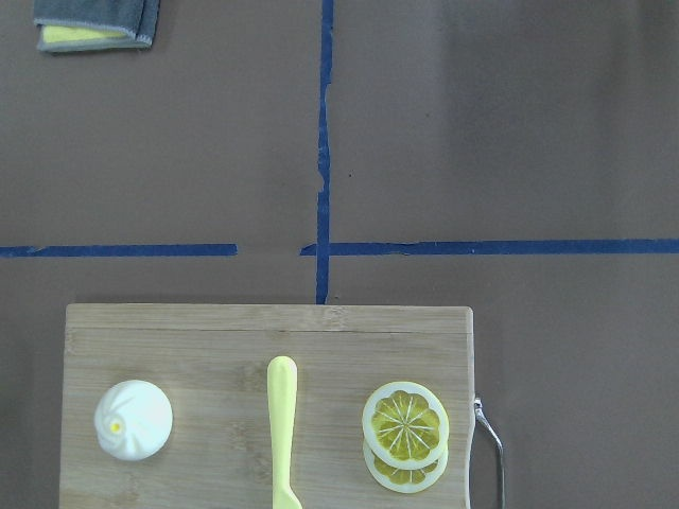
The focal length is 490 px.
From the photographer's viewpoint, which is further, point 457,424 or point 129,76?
point 129,76

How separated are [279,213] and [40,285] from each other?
0.232 metres

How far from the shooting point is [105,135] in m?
0.435

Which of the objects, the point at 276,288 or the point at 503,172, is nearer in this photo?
the point at 503,172

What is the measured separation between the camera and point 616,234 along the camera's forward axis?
337mm

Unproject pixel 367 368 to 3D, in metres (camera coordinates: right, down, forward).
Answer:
(0.019, 0.083, 0.352)

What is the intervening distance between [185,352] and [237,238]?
99 millimetres

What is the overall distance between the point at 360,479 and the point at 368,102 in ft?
0.920

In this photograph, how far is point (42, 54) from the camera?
1.494 feet

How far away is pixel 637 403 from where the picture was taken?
32.8cm

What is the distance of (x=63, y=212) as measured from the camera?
43.9cm

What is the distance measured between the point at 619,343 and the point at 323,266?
215mm

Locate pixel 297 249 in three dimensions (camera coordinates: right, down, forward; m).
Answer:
(-0.034, -0.003, 0.387)

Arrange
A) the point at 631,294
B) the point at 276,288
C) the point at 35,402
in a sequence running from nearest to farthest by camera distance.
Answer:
the point at 631,294 → the point at 276,288 → the point at 35,402

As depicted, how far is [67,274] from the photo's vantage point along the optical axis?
17.06 inches

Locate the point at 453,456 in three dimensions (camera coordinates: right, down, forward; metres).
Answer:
(0.077, 0.139, 0.334)

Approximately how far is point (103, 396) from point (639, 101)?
44.5cm

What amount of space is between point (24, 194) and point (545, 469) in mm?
489

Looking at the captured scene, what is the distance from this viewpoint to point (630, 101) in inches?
13.42

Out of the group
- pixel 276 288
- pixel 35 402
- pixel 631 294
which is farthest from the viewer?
pixel 35 402

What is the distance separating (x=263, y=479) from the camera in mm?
363

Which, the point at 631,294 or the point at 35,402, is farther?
the point at 35,402

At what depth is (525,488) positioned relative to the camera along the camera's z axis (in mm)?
339
